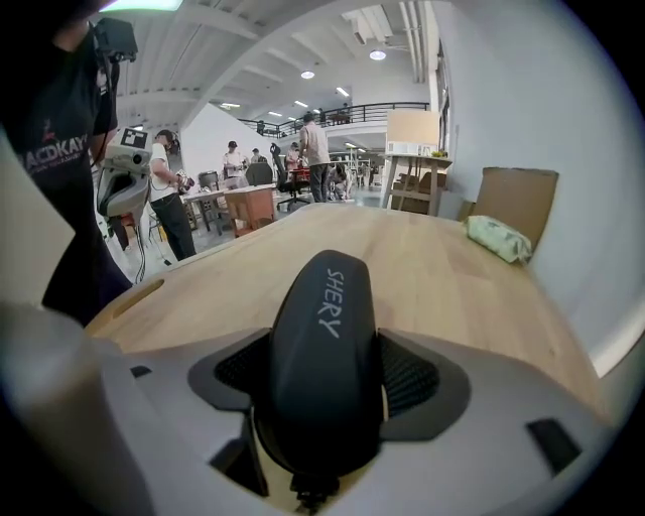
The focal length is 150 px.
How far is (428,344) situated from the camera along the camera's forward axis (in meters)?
0.066

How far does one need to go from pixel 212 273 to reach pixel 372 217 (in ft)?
1.444

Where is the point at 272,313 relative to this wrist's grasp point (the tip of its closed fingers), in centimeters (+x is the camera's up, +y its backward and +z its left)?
(-1.4, -5.4, 5.0)

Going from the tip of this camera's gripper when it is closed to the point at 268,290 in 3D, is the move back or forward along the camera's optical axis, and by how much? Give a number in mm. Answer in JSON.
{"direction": "forward", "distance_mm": 87}

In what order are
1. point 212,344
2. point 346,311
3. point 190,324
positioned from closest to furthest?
point 212,344
point 346,311
point 190,324

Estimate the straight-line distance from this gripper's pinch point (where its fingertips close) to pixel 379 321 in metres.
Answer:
0.077

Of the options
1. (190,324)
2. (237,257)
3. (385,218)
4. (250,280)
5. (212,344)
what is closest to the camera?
(212,344)

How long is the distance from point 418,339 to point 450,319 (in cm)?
10.7

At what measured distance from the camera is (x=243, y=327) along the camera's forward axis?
14.4 cm

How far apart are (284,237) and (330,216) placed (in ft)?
0.619

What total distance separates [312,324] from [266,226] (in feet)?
1.255

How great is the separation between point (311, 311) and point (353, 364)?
4.0 centimetres

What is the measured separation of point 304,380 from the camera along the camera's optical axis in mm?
66

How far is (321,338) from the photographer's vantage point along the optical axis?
82mm

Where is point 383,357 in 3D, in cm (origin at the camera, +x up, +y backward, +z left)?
(-6.8, -8.6, -4.0)

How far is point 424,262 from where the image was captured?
23.2 cm

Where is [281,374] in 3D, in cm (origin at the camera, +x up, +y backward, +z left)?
(-6.6, -7.0, 2.3)

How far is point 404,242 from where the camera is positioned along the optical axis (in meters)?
0.299

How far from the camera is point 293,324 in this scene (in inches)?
3.56

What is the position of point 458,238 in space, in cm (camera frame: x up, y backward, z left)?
(4.1, -31.0, -34.2)

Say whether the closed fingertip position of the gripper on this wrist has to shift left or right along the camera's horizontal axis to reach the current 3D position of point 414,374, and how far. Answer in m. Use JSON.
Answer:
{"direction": "right", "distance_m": 0.053}

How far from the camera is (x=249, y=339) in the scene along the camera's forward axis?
80 millimetres

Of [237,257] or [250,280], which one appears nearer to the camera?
[250,280]

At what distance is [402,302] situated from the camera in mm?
164

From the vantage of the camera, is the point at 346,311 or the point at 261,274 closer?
the point at 346,311

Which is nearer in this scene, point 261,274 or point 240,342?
point 240,342

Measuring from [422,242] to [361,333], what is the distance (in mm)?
291
